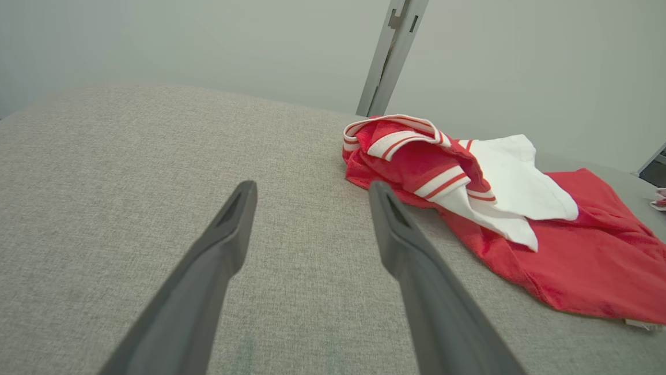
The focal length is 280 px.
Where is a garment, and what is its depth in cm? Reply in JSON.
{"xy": [400, 153], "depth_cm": 23.7}
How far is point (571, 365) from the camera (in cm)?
17.8
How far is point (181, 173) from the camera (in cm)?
24.8
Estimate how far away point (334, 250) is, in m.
0.212
